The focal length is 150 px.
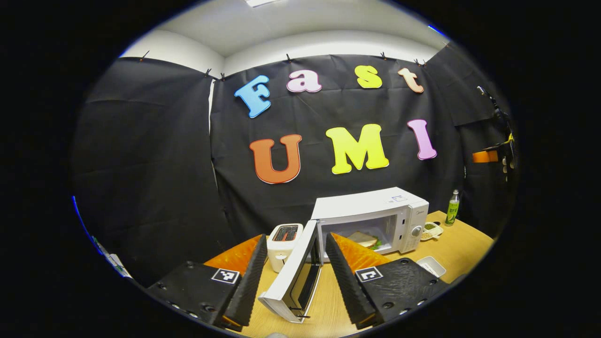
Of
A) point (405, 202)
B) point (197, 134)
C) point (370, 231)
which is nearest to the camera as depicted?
point (405, 202)

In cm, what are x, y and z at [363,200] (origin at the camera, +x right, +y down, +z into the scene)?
(24.2, 12.9, 51.9)

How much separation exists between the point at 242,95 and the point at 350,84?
0.71 meters

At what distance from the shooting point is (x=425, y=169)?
26.99 inches

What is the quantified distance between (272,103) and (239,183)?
587 mm

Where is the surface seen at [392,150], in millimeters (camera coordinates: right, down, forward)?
(546, -130, 751)

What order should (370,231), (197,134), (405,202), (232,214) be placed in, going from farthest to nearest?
(232,214), (197,134), (370,231), (405,202)

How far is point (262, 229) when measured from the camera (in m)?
0.82

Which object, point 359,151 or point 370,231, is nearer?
point 370,231

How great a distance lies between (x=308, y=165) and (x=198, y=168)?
2.006 feet

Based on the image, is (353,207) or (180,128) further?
(180,128)

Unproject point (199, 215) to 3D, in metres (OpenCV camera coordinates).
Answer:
(-0.529, 0.274, 0.642)

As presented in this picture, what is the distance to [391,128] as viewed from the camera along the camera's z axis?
75.4cm

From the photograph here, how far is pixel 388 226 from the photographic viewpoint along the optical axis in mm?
445

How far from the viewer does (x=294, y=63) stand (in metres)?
0.83

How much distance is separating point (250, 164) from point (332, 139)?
19.31 inches

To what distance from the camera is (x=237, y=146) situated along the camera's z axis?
0.82 m

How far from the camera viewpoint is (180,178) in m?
0.58

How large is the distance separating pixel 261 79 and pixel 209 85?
37.5 cm

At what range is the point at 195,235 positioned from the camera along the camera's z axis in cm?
58.4

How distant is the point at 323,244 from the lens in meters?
0.46

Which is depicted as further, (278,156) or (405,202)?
(278,156)

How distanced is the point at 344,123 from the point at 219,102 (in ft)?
2.75
